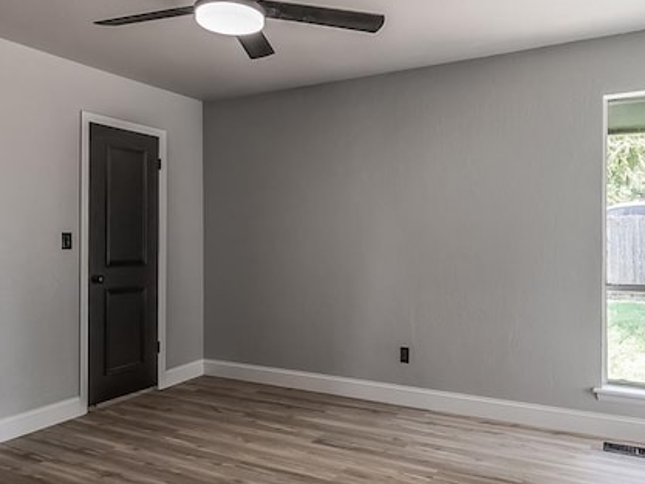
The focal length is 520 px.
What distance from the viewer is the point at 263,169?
15.3 feet

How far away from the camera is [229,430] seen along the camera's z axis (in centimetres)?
362

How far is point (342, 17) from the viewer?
2164 millimetres

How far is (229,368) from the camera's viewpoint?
489 centimetres

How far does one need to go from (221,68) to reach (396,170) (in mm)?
1540

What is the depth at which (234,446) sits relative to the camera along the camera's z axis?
336cm

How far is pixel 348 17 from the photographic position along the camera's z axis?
216 centimetres

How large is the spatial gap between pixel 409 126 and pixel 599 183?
1412mm

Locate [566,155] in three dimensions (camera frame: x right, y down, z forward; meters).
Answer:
(1.63, -0.58, 3.32)

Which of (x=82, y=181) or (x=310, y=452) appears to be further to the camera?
(x=82, y=181)

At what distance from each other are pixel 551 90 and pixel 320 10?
1.96 metres

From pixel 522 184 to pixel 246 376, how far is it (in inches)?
114

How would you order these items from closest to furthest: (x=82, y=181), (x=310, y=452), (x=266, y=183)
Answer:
1. (x=310, y=452)
2. (x=82, y=181)
3. (x=266, y=183)

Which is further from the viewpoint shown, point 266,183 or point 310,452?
point 266,183

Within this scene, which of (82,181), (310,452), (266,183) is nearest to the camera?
(310,452)

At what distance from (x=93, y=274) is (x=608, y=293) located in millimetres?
3657

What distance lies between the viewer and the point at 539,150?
134 inches

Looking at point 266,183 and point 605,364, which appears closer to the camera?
point 605,364

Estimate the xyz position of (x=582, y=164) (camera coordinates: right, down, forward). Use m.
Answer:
(1.71, -0.51, 3.28)

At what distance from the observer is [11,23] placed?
314cm

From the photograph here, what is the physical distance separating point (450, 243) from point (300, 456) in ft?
5.74

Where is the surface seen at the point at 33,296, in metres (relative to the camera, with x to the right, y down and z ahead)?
(-1.94, 0.35, 3.69)

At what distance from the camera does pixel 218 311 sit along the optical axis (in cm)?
496
